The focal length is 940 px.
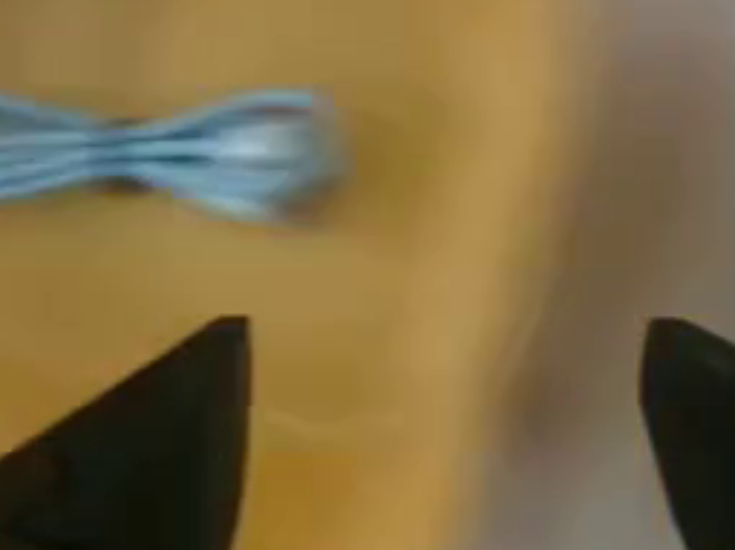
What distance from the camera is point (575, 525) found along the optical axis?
237mm

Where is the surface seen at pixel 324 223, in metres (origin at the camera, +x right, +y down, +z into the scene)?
(-0.011, -0.013, 0.232)

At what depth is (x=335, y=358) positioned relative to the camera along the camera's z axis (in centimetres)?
23.8

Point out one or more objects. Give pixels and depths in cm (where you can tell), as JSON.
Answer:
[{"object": "bundled light-blue cord", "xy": [113, 154]}, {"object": "orange bin", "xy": [387, 102], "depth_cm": 22.3}]

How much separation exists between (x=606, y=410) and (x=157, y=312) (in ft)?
0.380

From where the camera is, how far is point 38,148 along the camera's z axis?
0.773ft

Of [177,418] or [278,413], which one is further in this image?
[278,413]

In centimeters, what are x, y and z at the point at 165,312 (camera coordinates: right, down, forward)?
(-5.2, 0.9, 24.4)

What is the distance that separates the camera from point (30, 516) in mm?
63

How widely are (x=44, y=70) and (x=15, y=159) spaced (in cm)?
2.4

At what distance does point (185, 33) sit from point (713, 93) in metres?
0.127

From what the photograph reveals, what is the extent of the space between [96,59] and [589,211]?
128 millimetres

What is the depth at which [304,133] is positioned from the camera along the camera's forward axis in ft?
0.728

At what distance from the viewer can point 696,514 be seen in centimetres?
9.4

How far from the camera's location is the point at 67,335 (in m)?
0.250

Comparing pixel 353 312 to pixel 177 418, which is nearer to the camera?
pixel 177 418

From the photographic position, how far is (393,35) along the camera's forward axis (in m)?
0.220

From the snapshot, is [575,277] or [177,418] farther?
[575,277]
